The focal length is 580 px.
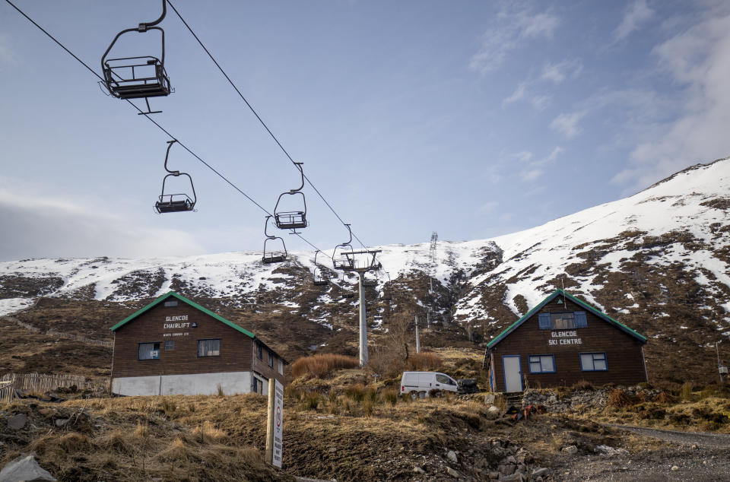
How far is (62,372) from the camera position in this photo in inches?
2372

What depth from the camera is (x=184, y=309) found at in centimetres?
4406

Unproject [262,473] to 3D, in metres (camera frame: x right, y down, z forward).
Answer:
(-2.14, 4.87, 12.12)

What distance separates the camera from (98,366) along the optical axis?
219ft

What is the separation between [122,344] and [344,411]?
27156 mm

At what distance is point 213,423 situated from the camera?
19234mm

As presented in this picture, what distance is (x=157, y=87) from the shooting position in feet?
46.1

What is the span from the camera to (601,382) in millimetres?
40188

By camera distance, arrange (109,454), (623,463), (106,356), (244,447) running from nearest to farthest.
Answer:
(109,454) → (244,447) → (623,463) → (106,356)

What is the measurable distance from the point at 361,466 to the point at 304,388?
29877mm

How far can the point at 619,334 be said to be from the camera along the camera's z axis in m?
41.1

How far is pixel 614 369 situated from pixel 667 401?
392 inches

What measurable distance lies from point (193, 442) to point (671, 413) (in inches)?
919

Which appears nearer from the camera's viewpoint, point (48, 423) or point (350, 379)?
point (48, 423)

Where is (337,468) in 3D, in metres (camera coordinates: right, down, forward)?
(-0.73, 5.95, 15.12)

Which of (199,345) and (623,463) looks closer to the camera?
(623,463)

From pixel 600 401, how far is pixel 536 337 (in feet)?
32.3

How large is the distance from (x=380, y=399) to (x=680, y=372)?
42232 millimetres

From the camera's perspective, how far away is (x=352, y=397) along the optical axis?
25938 millimetres

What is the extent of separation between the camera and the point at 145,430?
1283 cm

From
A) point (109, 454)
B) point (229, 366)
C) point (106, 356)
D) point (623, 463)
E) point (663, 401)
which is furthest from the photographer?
point (106, 356)

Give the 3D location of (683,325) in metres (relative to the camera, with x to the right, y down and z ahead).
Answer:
(41.40, 10.90, 75.12)
